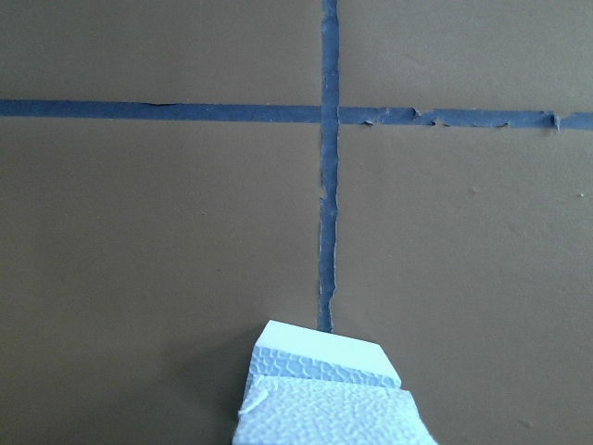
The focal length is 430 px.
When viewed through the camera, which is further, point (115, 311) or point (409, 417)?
point (115, 311)

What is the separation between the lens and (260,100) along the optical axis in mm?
244

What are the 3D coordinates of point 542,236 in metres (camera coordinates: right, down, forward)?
(0.136, 0.007, 0.238)

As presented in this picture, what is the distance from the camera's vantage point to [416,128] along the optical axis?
243mm

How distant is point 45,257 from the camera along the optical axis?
0.775 feet

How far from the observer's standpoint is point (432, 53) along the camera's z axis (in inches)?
9.72

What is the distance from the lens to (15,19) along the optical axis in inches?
9.77

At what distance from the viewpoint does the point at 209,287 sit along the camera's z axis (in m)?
0.23

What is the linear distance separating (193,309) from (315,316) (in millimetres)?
66

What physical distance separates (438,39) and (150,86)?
0.17 meters

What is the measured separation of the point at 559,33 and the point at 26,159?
313 mm

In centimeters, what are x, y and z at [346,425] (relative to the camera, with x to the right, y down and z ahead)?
(1.7, 6.8, 14.6)

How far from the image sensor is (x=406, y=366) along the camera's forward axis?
0.759 ft

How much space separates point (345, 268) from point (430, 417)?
0.09m

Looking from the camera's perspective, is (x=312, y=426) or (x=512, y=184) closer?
(x=312, y=426)

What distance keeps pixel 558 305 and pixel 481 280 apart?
0.144 feet

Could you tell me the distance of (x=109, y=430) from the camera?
8.98 inches

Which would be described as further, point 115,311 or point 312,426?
point 115,311

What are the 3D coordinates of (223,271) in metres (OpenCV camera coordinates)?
(-0.040, 0.025, 0.236)

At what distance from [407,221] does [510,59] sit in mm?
112

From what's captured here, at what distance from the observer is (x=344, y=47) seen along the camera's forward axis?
0.25 metres
